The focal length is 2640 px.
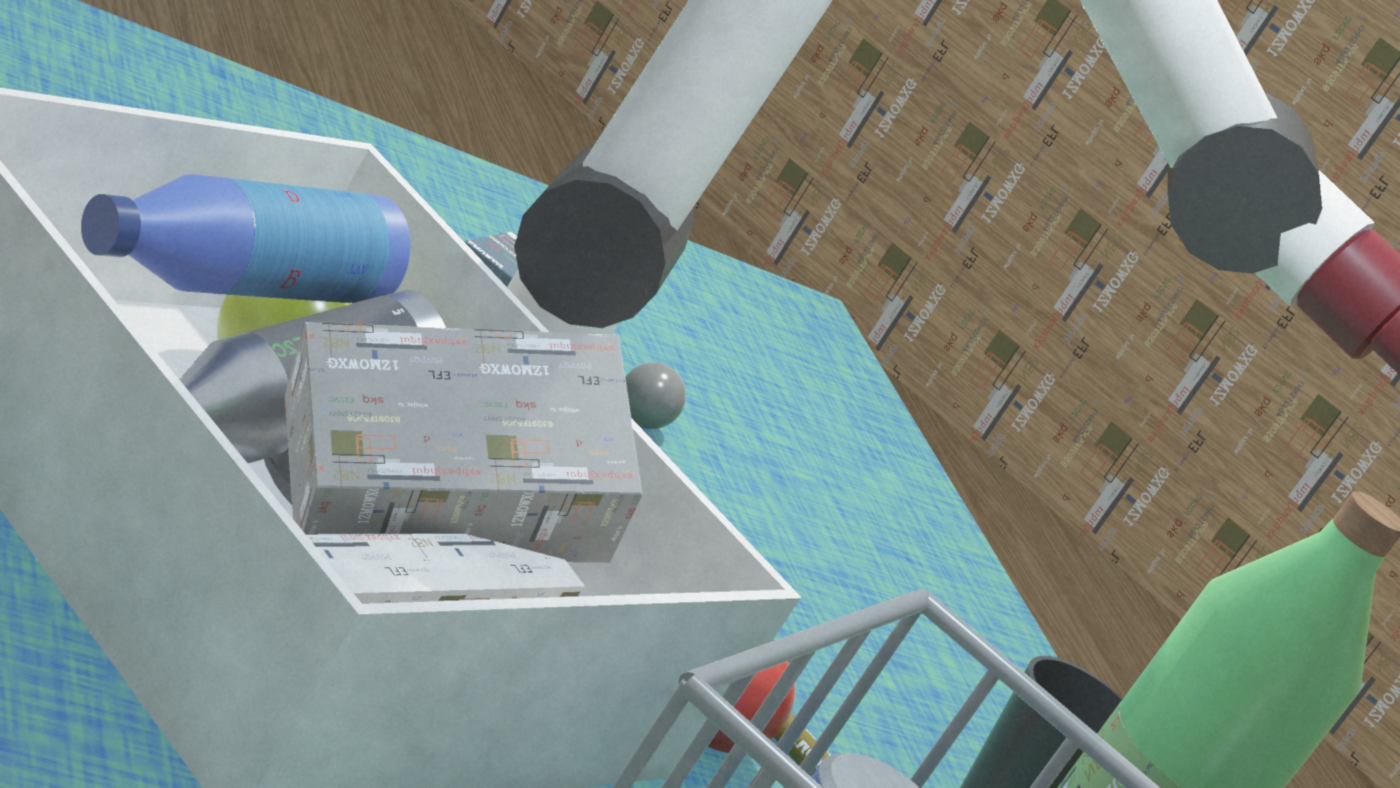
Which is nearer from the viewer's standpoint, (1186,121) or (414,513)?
(414,513)

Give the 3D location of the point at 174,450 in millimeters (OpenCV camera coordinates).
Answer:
(-230, 25, 1156)

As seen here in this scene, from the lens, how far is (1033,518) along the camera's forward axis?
4.644m

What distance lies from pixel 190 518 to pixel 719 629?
0.272m

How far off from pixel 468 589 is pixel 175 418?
15.6cm

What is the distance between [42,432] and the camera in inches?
47.86

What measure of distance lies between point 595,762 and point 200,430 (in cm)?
27.2

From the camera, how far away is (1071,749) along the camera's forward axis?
1.242 metres

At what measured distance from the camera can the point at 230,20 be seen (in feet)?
15.196

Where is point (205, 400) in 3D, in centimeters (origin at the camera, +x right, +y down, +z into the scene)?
(-24.3, 0.3, 129.8)

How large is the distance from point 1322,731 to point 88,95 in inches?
34.42

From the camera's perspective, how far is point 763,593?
4.243 ft

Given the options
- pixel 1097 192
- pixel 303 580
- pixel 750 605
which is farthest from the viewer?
pixel 1097 192

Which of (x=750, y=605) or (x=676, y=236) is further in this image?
(x=676, y=236)

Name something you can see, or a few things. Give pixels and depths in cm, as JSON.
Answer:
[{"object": "bottle", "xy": [256, 238], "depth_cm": 131.5}]

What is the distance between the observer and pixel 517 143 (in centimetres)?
487.2

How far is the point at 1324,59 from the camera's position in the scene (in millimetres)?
4416

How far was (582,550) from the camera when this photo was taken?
127.5 cm
